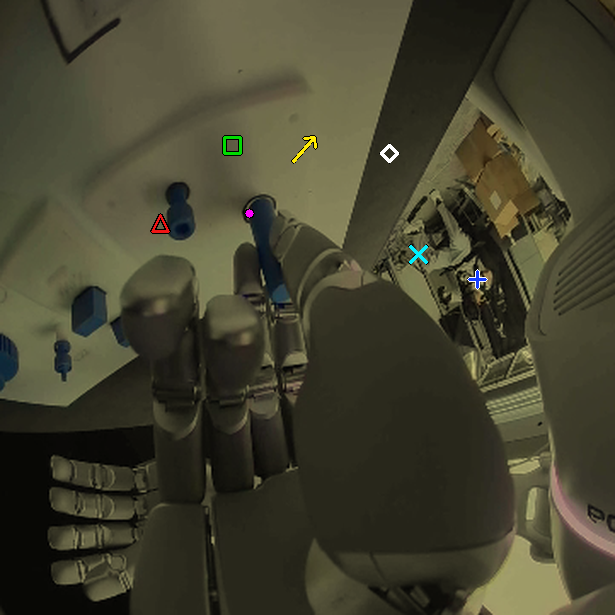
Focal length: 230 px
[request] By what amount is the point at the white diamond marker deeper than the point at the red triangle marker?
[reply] The point at the white diamond marker is 5.1cm farther back.
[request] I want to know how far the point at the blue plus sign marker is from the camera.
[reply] Somewhere near 204.7cm.
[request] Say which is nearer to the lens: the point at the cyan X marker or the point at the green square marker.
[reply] The point at the green square marker is in front.
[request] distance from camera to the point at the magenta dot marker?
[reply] Close to 13.0cm.
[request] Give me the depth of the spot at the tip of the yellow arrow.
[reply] Roughly 11.8cm from the viewpoint.
